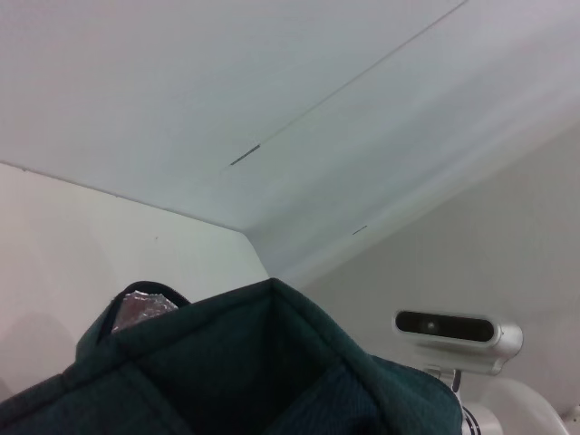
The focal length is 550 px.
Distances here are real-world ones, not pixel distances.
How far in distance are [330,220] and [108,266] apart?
0.632m

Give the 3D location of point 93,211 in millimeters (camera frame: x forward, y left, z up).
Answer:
(535, 183, 8)

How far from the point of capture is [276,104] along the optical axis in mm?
568

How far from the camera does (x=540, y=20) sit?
683mm

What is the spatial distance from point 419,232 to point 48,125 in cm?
117.8

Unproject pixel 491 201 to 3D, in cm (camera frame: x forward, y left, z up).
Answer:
(142.2, -53.0, 4.7)

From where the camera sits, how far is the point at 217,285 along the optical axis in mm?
701

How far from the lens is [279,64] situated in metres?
0.504

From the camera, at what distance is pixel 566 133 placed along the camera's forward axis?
1364 mm

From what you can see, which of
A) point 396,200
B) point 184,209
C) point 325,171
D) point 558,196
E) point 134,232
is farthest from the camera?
point 558,196

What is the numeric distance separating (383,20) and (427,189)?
0.756 metres

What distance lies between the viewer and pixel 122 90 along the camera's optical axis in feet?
1.432

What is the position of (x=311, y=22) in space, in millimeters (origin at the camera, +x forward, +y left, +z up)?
(469, -23, 167)

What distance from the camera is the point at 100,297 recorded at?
18.23 inches

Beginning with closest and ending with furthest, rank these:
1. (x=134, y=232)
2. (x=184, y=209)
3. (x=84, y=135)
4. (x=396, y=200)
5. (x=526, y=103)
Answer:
(x=84, y=135) < (x=134, y=232) < (x=184, y=209) < (x=526, y=103) < (x=396, y=200)

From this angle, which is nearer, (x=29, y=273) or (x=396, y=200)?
(x=29, y=273)

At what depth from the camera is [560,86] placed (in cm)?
97.6

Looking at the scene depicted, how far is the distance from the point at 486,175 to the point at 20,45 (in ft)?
4.055

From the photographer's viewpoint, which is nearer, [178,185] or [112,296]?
[112,296]

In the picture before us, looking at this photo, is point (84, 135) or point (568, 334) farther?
point (568, 334)

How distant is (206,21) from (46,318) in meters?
0.243

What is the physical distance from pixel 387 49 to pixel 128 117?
0.897 feet

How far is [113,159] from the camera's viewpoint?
0.521m
